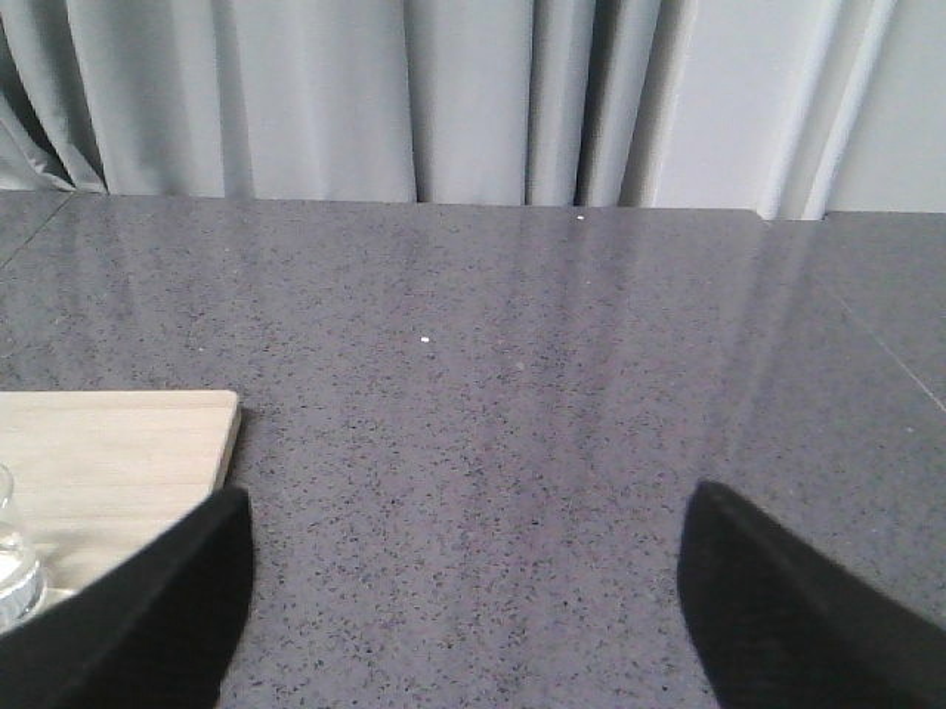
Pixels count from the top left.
Q: Distance, please: fingertips to the wooden board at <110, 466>. (Unit: centimeters) Reply in plain English.
A: Around 32.1cm, I'd say.
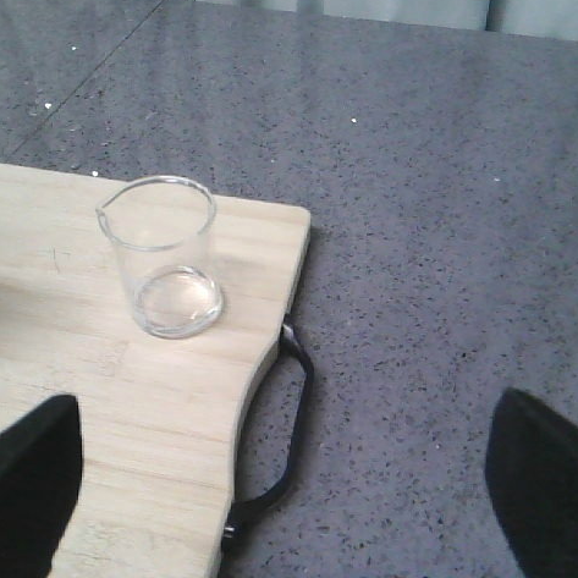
Q: Distance, please: fingertips to the black handle. (Unit: centimeters) Reply in plain English.
A: Around 12.4cm, I'd say.
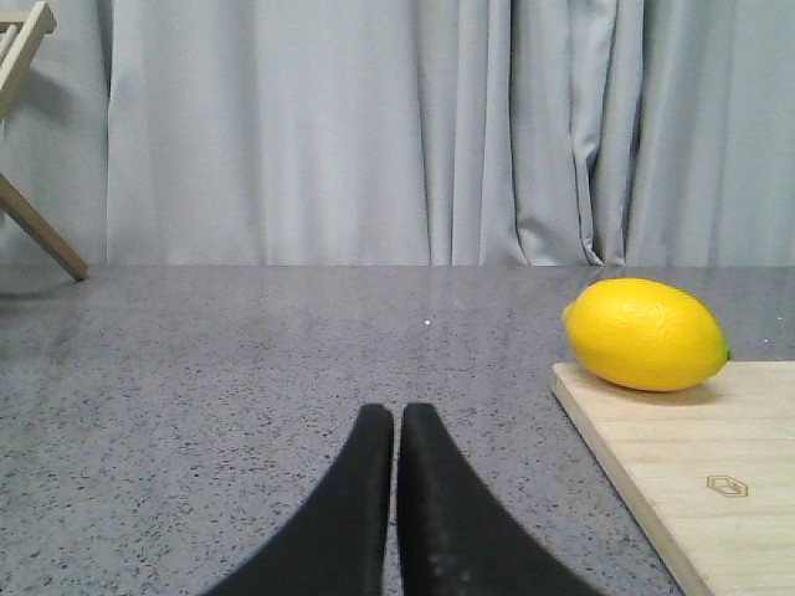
Q: Distance, please: fingertips to the wooden board at <699, 458>. (Unit: centimeters) Reply in plain English.
A: Around 23.8cm, I'd say.
